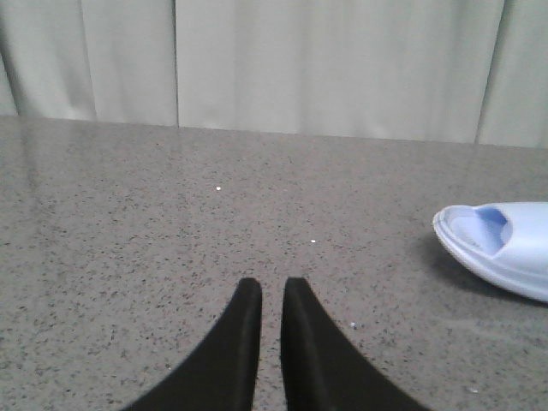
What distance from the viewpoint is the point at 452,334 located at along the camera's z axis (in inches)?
11.05

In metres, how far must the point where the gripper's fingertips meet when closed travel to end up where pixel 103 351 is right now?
0.183

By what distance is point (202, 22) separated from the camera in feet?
1.800

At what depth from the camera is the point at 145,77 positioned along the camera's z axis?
57.6 cm

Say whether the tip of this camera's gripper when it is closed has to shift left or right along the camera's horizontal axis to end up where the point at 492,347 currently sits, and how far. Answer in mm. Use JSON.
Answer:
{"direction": "right", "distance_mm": 140}

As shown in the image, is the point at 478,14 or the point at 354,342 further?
the point at 478,14

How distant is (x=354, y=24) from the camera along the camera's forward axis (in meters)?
0.557

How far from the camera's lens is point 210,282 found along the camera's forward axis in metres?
0.314

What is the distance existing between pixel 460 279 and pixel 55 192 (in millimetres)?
384

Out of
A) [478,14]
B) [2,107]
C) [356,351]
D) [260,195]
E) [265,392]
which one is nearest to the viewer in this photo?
[356,351]

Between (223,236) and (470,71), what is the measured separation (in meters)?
0.424

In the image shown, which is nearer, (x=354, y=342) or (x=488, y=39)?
(x=354, y=342)

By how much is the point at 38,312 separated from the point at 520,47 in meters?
0.615

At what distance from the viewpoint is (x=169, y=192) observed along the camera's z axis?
1.446 feet

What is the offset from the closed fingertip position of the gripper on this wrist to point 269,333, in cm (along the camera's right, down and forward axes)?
(-0.3, 6.0, 15.6)

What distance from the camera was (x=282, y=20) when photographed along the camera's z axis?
55.5cm

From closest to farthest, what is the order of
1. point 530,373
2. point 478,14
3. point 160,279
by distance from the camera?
point 530,373, point 160,279, point 478,14

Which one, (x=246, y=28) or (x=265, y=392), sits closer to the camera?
(x=265, y=392)

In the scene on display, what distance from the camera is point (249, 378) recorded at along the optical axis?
0.228ft

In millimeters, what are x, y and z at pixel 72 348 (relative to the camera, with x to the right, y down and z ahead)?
(-121, 96, 255)

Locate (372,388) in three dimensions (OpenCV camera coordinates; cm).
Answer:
(1.6, 3.2, 6.7)

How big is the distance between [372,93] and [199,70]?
0.243 m

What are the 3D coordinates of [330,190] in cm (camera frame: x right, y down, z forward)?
(6.1, 0.2, 46.2)

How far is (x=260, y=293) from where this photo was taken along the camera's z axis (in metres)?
0.102

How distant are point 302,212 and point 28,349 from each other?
0.248 m

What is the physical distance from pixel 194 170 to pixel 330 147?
19.6 cm

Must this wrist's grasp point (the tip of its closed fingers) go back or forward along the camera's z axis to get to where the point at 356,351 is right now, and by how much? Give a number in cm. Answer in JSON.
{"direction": "back", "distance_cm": 3.6}
